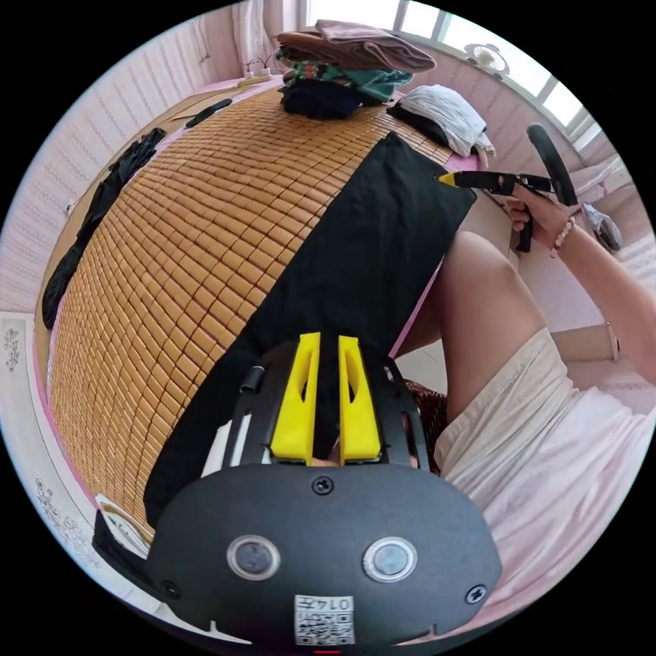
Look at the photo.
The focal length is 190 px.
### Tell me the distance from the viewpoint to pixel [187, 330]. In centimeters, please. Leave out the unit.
30.9

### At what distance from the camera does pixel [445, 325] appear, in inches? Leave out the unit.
15.3

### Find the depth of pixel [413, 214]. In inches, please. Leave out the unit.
13.7

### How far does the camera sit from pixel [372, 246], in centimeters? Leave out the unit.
33.4

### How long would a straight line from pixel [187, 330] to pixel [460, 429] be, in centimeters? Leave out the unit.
52.8

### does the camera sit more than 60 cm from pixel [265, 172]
no

